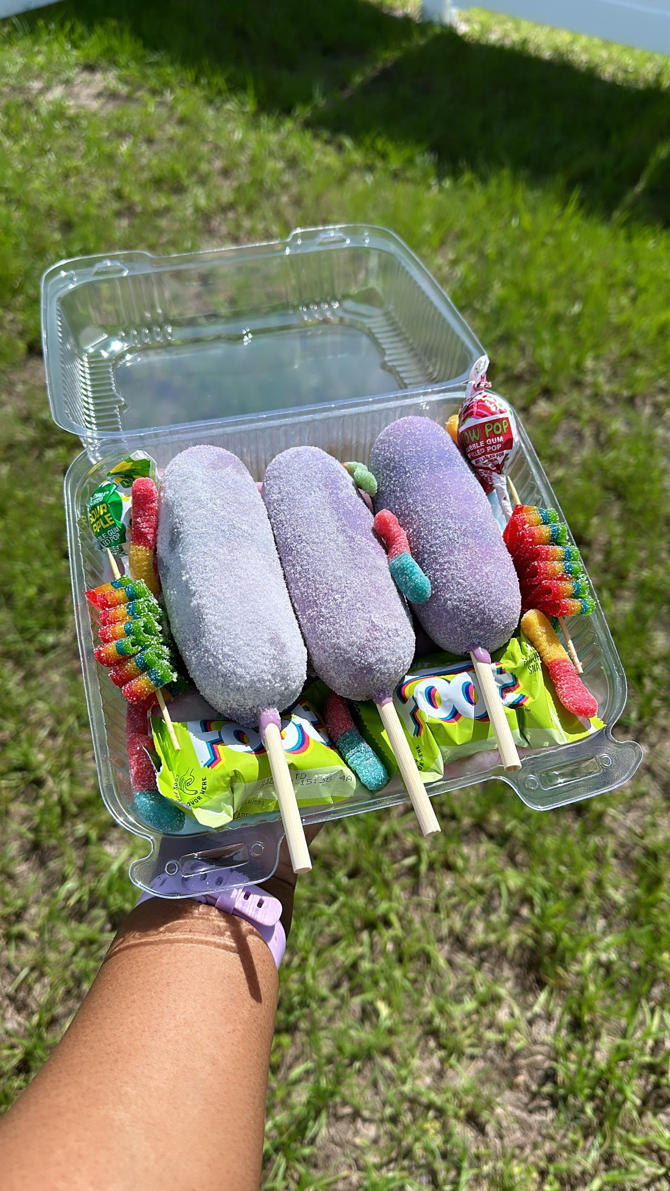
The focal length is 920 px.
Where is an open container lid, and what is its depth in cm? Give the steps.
Pixel: (245, 332)
Edge pixels: (45, 350), (456, 311)
Apparent size = sqrt((456 - 45)**2 + (350 - 311)**2) = 413 px
True size ~ 24.2 cm
Depth = focal length * true size / apparent size = 920 * 24.2 / 413 = 53.9 cm
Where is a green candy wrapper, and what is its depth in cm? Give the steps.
Pixel: (464, 714)
Edge pixels: (362, 724), (598, 720)
Apparent size = sqrt((598 - 362)**2 + (724 - 720)**2) = 236 px
True size ~ 9.0 cm
Depth = focal length * true size / apparent size = 920 * 9.0 / 236 = 35.1 cm
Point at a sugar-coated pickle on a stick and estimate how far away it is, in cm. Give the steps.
Pixel: (232, 604)
Edge pixels: (193, 447), (300, 868)
Apparent size = sqrt((300 - 193)**2 + (868 - 447)**2) = 434 px
True size ~ 15.9 cm
Depth = focal length * true size / apparent size = 920 * 15.9 / 434 = 33.7 cm
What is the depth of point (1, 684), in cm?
52.7
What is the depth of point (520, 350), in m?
0.695
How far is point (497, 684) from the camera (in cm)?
35.1
